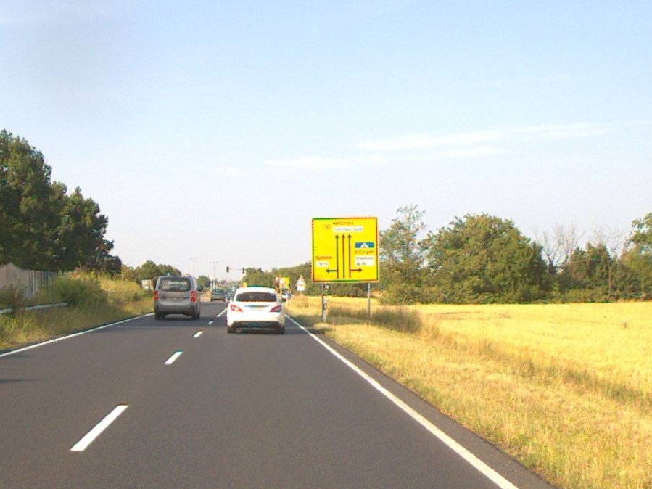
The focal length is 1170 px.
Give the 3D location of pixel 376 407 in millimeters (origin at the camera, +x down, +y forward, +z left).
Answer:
(1985, 14933, -640)

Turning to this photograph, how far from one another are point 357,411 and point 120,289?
55.1 metres

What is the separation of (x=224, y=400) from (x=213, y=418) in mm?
2064

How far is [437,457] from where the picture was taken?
1063 centimetres

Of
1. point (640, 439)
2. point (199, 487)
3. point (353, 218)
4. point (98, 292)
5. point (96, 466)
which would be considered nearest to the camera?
point (199, 487)

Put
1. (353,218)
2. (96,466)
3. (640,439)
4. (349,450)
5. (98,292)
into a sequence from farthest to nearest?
(353,218)
(98,292)
(640,439)
(349,450)
(96,466)

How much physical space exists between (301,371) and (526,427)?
8878 millimetres

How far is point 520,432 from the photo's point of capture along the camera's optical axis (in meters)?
12.2

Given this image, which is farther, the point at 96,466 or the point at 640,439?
the point at 640,439

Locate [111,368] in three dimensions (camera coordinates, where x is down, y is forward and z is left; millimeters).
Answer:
(2159, 21105, 3906)

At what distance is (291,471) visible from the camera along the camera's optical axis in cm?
968

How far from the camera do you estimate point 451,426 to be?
12878mm

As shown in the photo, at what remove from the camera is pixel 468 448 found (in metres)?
11.2

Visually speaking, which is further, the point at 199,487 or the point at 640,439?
the point at 640,439

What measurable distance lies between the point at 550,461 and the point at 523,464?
9.7 inches

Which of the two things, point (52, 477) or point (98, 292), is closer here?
point (52, 477)

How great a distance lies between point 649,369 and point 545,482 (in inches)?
583

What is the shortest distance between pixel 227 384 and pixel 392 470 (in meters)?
8.67

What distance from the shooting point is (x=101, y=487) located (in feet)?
28.8

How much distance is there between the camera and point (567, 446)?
1064 centimetres

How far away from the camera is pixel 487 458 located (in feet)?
34.9

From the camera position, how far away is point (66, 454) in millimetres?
10415

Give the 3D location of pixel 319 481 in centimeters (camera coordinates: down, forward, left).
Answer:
(180, 930, 5)
